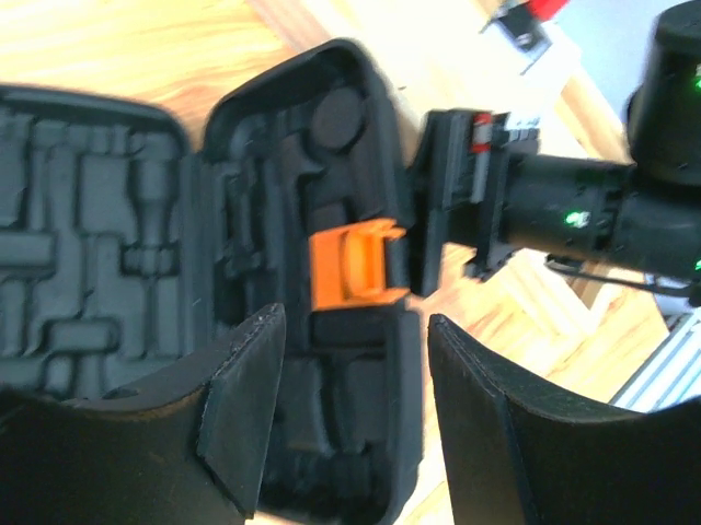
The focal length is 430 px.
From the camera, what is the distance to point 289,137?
0.26 m

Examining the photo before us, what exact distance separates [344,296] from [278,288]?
77 millimetres

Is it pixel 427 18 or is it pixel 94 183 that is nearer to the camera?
pixel 94 183

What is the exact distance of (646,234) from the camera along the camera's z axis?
205mm

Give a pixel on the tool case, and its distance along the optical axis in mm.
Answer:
[329, 142], 235 mm

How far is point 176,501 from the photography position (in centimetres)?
6.7

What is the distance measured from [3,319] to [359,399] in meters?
0.21

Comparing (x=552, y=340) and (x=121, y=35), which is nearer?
(x=121, y=35)

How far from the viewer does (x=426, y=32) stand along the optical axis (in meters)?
0.44

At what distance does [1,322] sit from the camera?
0.798ft

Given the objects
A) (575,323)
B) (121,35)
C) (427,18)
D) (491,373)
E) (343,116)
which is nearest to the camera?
(491,373)

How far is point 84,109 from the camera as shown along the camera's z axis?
0.27m

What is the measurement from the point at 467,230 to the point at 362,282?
0.307ft

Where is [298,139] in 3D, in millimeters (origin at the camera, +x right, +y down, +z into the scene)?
(-35, -75, 251)

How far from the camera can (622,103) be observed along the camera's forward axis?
1.694ft

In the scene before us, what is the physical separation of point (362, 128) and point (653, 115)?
0.13m

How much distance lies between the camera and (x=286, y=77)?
0.24 m

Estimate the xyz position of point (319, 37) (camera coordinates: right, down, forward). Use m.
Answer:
(-0.031, -0.185, 0.343)
